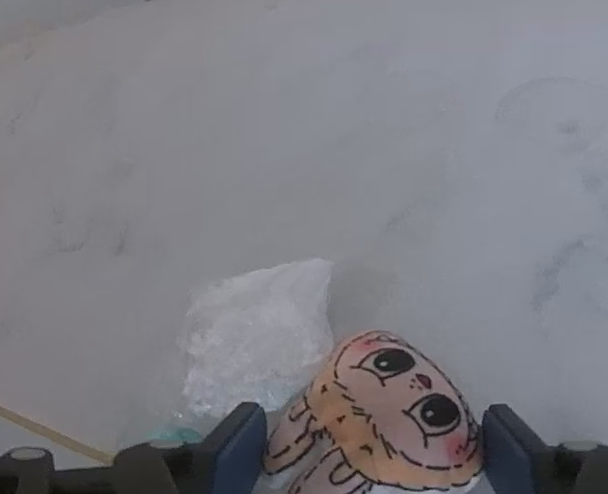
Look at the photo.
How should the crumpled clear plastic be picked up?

Pinch it gently

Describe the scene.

A cartoon character item with big dark eyes and pink cheeks sits between the dark gripper fingers at the bottom. Next to it is a crumpled piece of whitish, see-through plastic. Both are seen against a plain grey surface with faint smudges.

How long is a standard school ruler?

A standard school ruler is about 30 centimetres long.

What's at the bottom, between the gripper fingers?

A cartoon character item

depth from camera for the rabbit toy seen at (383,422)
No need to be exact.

Roughly 135 mm.

